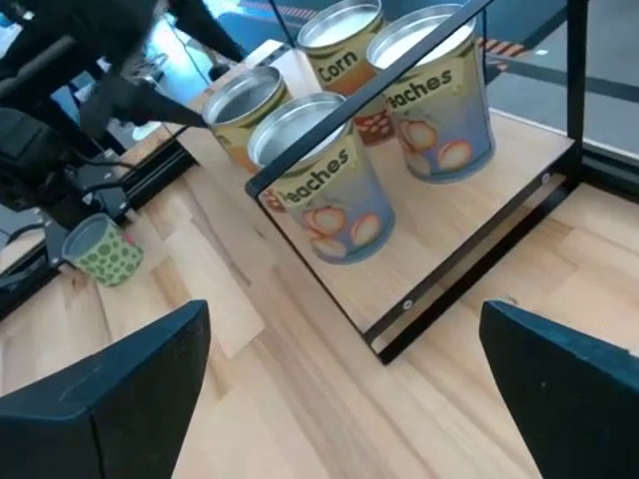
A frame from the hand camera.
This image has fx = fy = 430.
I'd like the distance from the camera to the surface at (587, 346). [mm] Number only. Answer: 80
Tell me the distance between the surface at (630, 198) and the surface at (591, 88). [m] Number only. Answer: 1.498
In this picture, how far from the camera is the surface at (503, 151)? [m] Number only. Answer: 0.319
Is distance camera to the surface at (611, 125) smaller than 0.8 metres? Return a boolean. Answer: False
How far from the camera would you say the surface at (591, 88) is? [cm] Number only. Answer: 151.6
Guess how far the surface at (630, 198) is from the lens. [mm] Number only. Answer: 303
